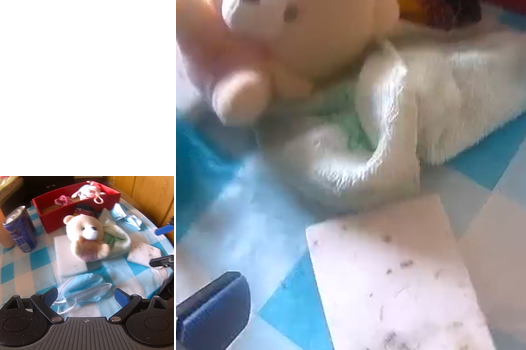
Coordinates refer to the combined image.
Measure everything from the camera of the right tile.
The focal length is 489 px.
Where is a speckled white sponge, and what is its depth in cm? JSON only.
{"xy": [412, 314], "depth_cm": 18.0}
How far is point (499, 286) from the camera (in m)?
0.205
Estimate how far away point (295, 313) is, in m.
0.200
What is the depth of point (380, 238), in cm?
19.5
